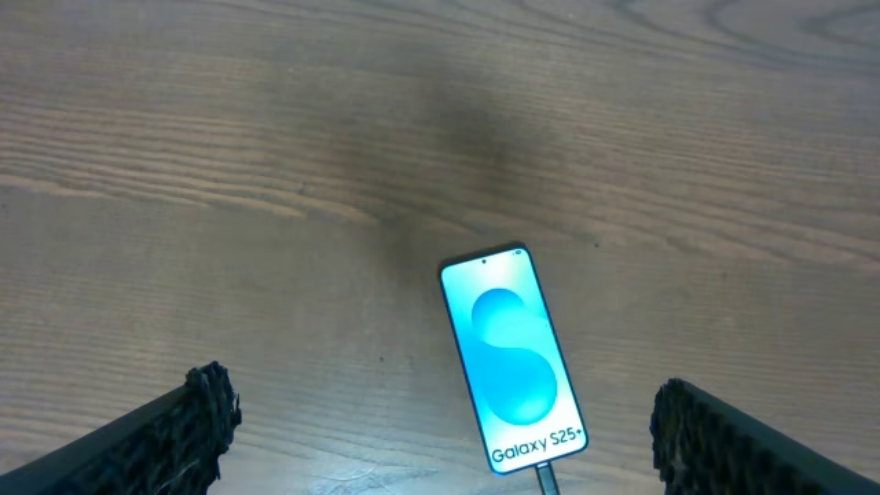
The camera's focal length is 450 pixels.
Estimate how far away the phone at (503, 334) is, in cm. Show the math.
True size ≈ 16.1 cm
Opposite edges: (478, 251), (541, 461)
Size in the image = √((541 − 478)² + (461 − 251)²) = 219 px
Distance = focal length × true size ÷ size in the image = 450 × 16.1 ÷ 219 = 33.1 cm
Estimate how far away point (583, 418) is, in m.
0.332
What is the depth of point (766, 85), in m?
0.418
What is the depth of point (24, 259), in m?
0.344
